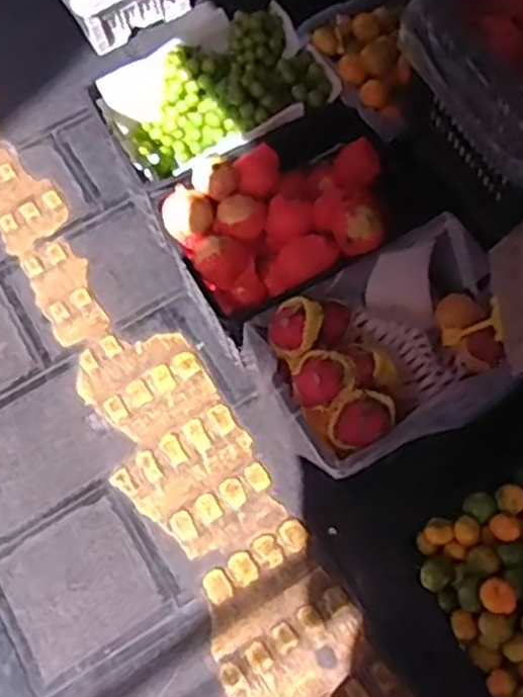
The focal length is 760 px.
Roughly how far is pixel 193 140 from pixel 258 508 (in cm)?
83.0

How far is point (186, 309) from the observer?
176.4cm

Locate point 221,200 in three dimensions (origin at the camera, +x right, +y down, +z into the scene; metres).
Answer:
(-0.079, -0.294, 1.516)

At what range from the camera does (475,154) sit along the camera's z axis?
4.512 feet

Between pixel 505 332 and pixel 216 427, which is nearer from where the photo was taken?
pixel 505 332

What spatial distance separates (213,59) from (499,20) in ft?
2.200

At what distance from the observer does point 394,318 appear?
1.551 metres

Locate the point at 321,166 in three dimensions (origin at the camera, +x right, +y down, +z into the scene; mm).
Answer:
(128, -387, 1611)

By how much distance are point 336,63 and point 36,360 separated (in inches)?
37.01

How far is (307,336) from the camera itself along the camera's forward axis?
1399 millimetres

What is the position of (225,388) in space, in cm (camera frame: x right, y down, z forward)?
(-7.8, 8.8, 166.4)

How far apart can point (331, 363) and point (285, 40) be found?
83.5cm

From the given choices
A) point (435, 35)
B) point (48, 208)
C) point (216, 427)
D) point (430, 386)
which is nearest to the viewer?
point (435, 35)

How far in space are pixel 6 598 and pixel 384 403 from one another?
850mm

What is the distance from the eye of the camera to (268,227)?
154.9 cm

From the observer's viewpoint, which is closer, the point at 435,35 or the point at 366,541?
the point at 435,35

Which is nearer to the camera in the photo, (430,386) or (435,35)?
(435,35)

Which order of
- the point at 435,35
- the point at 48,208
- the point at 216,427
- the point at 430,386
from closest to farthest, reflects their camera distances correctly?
the point at 435,35 < the point at 430,386 < the point at 216,427 < the point at 48,208

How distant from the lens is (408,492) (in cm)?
150.3

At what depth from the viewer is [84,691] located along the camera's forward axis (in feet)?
4.785

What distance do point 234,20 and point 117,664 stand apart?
4.551ft

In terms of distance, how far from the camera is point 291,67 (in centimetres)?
164.3

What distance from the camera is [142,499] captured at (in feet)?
5.169
